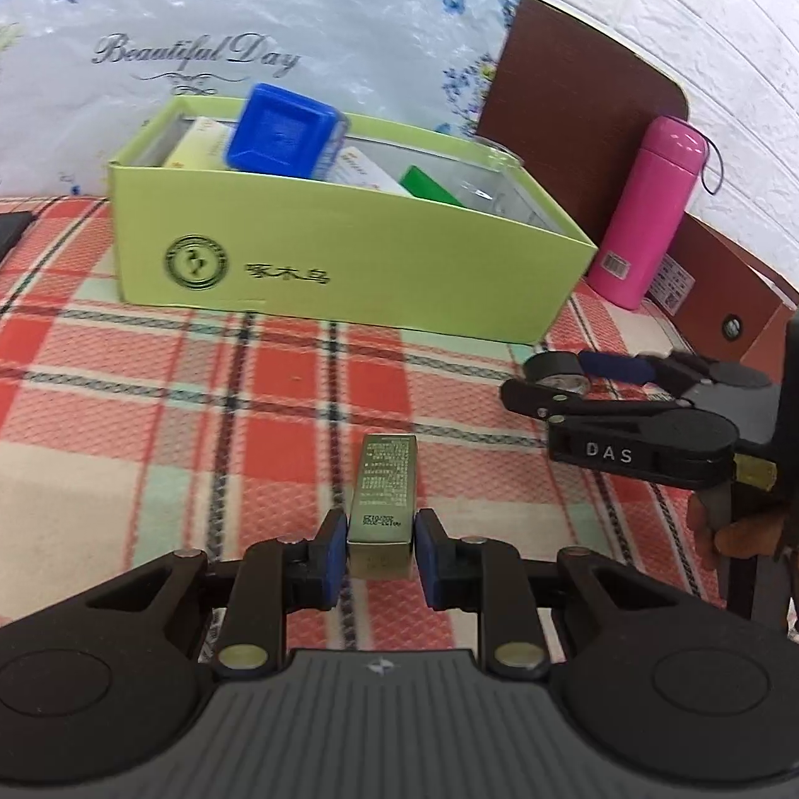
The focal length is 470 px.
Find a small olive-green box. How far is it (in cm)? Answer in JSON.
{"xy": [385, 503], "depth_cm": 14.7}
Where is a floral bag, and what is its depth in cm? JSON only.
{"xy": [210, 62], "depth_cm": 27.3}
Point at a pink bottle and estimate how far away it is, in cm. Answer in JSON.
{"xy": [649, 210], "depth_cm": 35.1}
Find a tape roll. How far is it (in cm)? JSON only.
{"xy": [555, 372], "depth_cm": 26.7}
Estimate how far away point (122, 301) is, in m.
0.239
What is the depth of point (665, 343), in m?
0.384
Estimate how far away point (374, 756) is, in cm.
4.2
